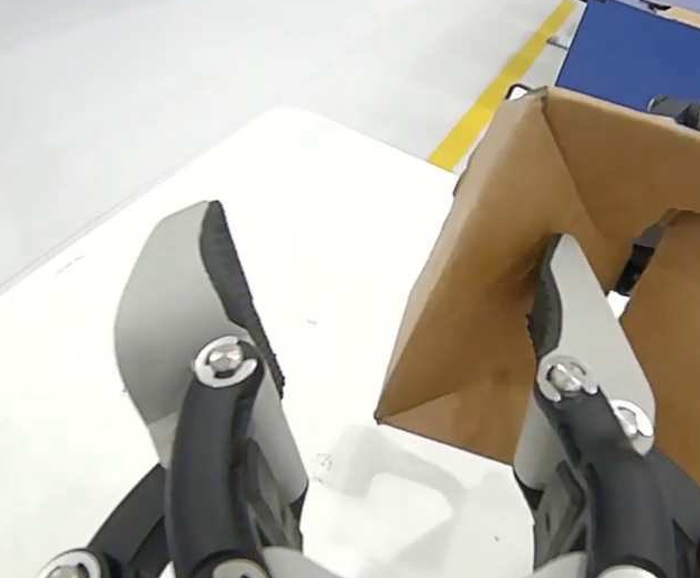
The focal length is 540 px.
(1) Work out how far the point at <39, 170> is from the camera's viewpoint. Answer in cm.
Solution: The depth is 159.5 cm.
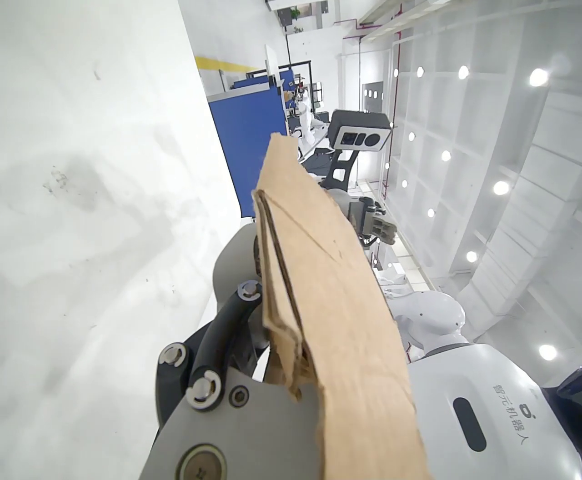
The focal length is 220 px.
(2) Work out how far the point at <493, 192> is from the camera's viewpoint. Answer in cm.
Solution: The depth is 632.1 cm.
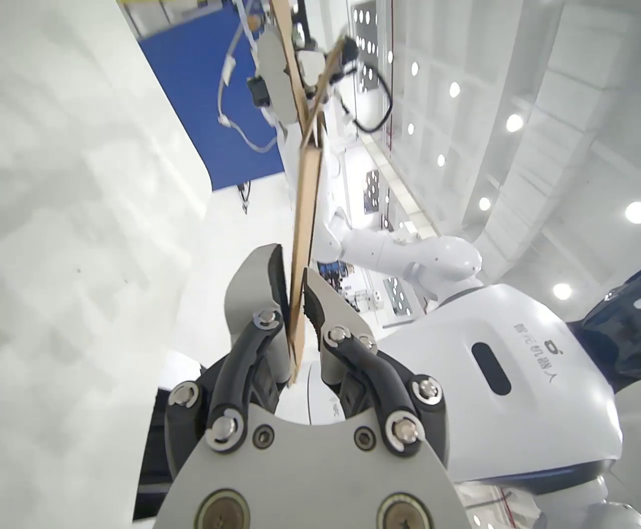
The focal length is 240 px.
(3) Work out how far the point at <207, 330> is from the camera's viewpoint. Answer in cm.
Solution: The depth is 166.9 cm.
